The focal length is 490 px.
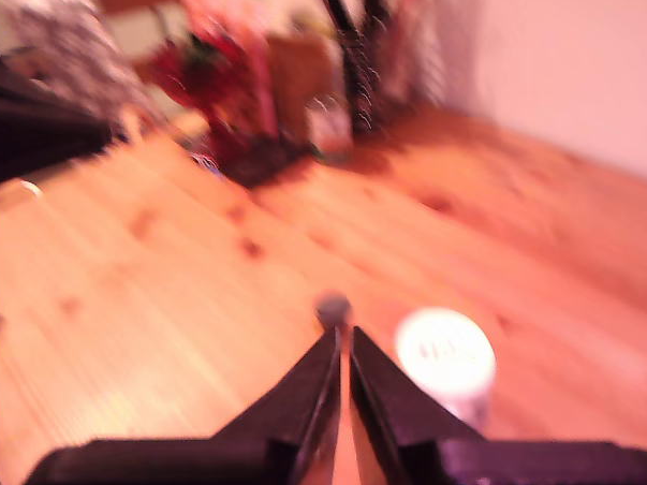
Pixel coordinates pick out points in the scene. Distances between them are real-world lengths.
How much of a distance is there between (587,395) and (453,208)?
27.1 cm

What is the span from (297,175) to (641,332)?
452 millimetres

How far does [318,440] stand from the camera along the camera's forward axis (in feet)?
0.30

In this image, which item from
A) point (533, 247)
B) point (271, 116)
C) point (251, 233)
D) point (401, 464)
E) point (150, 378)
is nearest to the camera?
point (401, 464)

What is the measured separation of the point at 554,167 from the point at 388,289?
0.32 meters

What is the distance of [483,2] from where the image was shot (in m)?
0.65

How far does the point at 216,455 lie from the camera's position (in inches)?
2.20

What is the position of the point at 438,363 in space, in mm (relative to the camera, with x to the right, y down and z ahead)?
(86, 90, 364)

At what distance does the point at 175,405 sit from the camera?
1.468 feet

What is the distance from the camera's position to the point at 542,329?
0.47 metres

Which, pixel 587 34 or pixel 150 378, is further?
pixel 587 34

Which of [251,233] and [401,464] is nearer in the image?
[401,464]

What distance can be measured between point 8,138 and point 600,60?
62.9cm

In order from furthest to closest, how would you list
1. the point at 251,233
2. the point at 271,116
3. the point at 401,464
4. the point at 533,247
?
the point at 271,116, the point at 251,233, the point at 533,247, the point at 401,464

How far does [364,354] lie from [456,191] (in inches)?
22.15

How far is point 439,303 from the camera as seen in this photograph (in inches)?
20.01

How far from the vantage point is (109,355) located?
493 mm

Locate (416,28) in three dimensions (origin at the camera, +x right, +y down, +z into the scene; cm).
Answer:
(14.3, -32.9, 74.5)

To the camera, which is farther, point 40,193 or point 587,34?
point 40,193

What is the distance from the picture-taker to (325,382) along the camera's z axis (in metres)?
0.10

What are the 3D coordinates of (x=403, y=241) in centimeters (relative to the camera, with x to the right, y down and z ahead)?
(9.6, -0.1, 57.9)

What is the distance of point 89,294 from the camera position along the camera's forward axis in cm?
55.7

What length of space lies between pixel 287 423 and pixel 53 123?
0.16 metres
